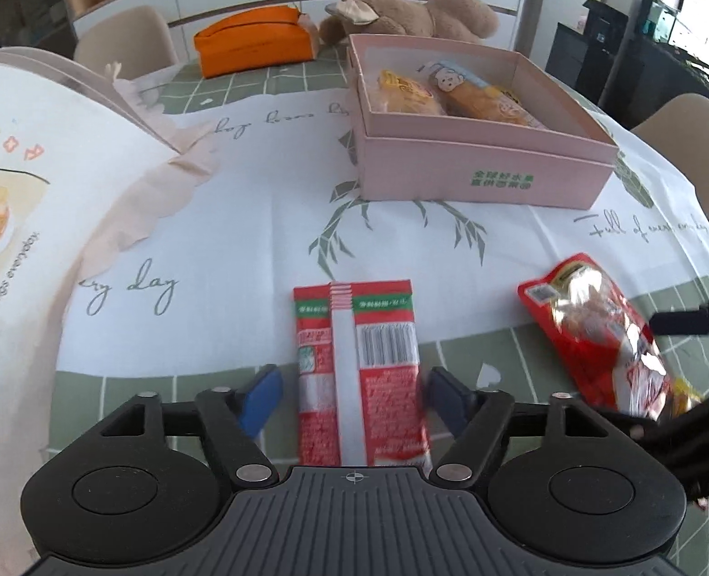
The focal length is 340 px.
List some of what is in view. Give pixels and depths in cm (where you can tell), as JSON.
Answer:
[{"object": "long red snack packet", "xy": [357, 369], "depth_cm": 15.4}, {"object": "counter", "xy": [137, 385]}]

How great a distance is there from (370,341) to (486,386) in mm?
65

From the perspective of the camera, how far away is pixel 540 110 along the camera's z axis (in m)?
0.271

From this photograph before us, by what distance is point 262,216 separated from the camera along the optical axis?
0.218 m

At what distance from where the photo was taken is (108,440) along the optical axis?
0.059 meters

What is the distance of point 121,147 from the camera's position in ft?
0.643

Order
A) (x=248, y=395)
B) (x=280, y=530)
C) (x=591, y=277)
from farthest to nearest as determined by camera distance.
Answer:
1. (x=591, y=277)
2. (x=248, y=395)
3. (x=280, y=530)

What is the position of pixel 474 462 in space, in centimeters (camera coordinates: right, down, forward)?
(2.6, 3.7, 6.2)

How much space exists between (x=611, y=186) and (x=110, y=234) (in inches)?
17.41

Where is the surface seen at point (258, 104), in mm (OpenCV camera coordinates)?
(-100, -192, 309)

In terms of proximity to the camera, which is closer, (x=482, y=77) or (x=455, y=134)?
(x=455, y=134)

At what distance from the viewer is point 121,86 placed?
0.351 meters

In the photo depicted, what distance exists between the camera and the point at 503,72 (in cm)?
30.3

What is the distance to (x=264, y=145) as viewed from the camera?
264 mm

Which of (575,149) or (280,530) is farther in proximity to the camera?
(575,149)

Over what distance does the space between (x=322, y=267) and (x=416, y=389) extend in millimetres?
89

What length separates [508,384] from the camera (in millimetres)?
160

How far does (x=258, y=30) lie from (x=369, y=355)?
0.411 meters
